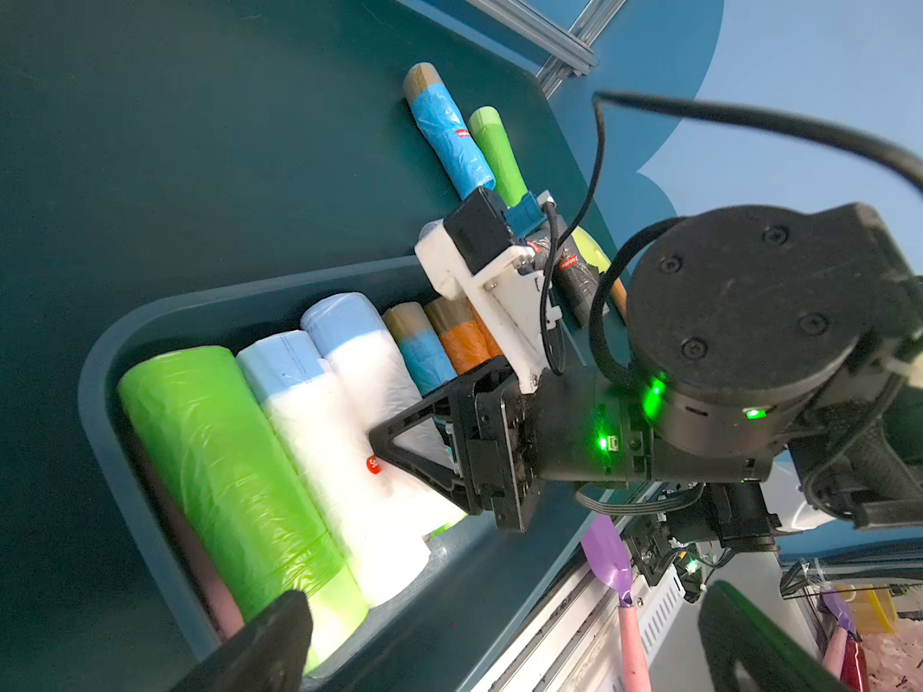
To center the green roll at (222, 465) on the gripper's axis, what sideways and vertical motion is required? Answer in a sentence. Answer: To center the green roll at (222, 465) on the tool axis, the gripper moves 4.8 in to the left and 0.8 in down.
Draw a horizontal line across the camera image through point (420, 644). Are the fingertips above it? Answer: Yes.
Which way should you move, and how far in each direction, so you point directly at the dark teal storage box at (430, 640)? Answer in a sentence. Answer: Before approaching the dark teal storage box, the arm must first move 1.9 in to the left and 7.0 in down.
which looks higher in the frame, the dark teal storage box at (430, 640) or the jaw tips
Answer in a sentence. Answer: The jaw tips are higher in the frame.
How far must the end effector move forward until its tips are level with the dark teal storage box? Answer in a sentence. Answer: The approach-axis offset between the TCP and the dark teal storage box is 3.7 in.
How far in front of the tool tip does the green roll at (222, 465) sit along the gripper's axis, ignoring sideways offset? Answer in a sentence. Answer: Ignoring sideways offset, the green roll at (222, 465) is ahead of the fingertips along the gripper's pointing direction by 2.8 in.
